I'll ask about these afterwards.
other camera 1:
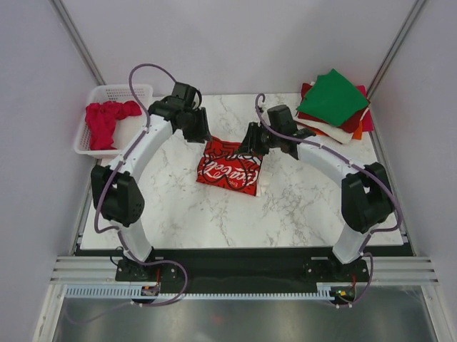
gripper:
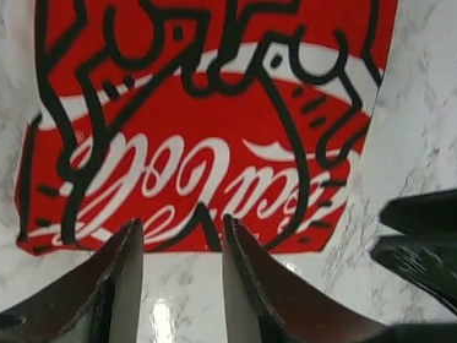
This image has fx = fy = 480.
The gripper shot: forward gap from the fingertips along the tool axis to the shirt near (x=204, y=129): 122 millimetres
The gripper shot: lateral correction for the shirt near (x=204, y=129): right
